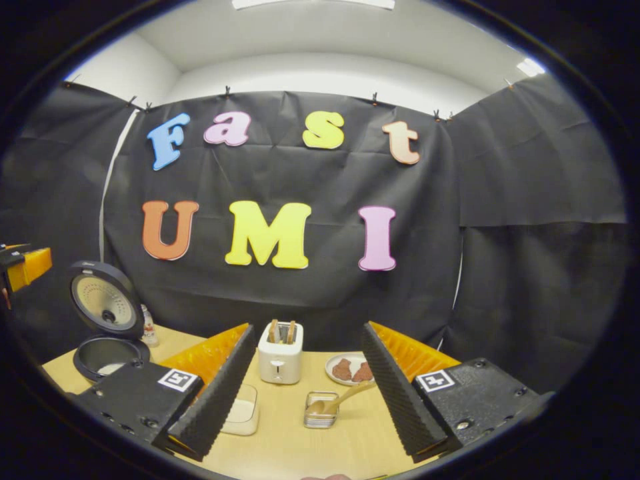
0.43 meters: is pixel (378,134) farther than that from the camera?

yep

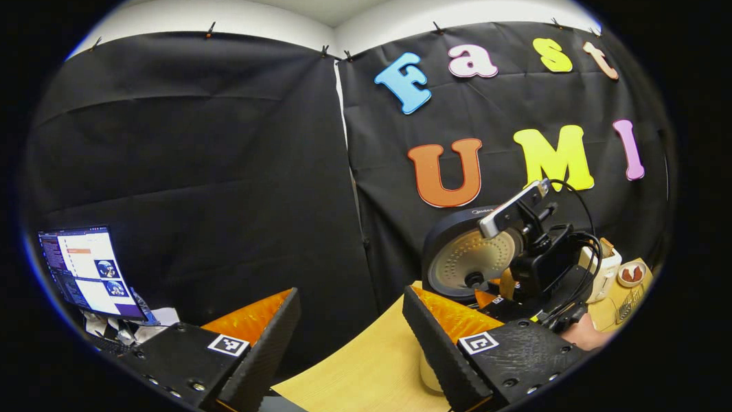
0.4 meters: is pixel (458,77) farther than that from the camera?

yep

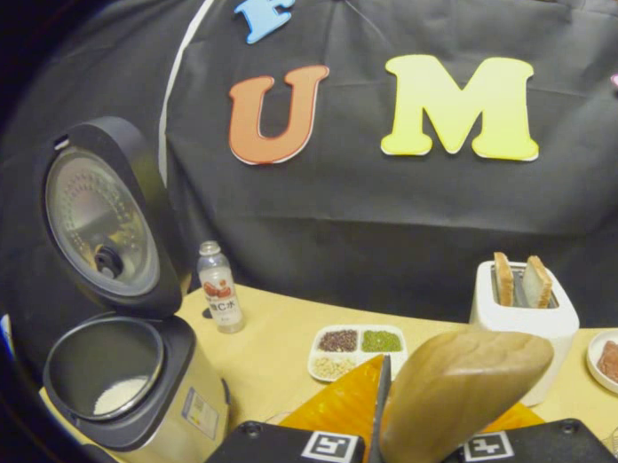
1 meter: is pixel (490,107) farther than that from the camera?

nope

